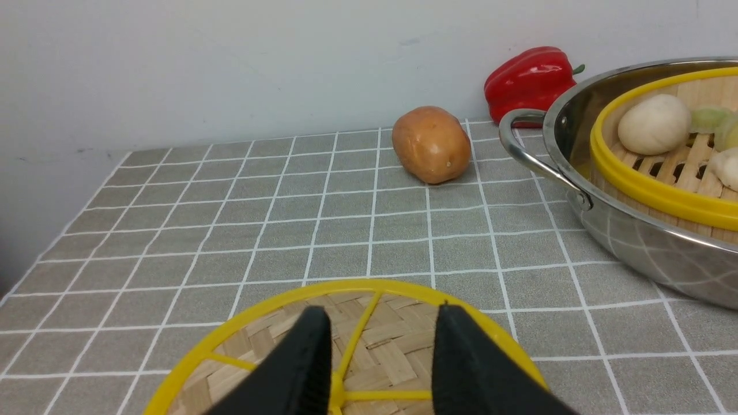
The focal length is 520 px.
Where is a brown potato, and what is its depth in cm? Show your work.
Location: (430, 143)
Edges: (412, 110), (451, 180)
Size in the image = √((451 − 412)² + (180 − 110)²) = 80 px
Actual size ≈ 7.2 cm
Distance = focal length × actual size ÷ size in the image = 520 × 7.2 ÷ 80 = 46.8 cm
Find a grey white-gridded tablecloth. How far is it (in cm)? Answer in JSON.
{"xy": [230, 230], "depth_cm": 44.3}
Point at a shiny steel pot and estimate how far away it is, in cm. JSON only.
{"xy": [646, 247], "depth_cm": 29.2}
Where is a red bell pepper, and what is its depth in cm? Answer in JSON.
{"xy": [527, 78], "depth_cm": 48.5}
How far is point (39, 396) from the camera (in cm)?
32.0
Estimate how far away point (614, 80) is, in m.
0.41
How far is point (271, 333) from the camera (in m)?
0.29
